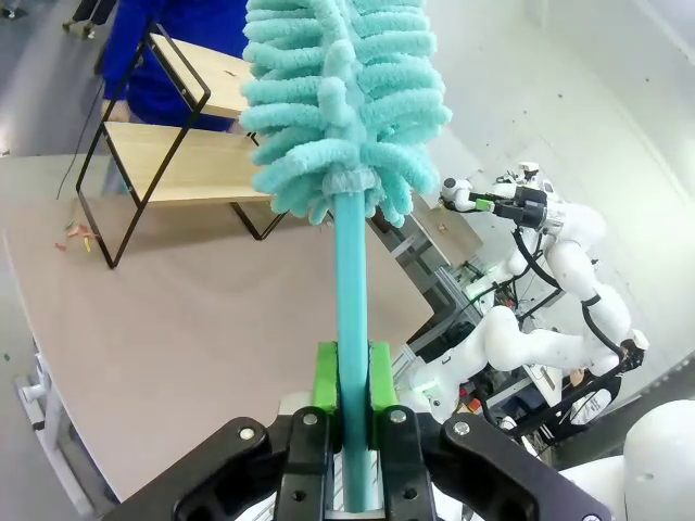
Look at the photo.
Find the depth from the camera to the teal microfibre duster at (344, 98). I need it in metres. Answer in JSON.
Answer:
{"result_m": 0.11}
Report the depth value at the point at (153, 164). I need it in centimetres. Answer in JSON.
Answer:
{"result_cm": 59}
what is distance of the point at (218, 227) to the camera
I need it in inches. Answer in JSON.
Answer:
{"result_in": 34}
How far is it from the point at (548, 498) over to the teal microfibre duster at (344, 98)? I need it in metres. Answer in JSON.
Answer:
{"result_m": 0.12}
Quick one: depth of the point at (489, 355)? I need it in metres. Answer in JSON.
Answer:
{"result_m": 1.10}
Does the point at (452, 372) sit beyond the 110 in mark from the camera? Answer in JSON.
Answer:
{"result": false}
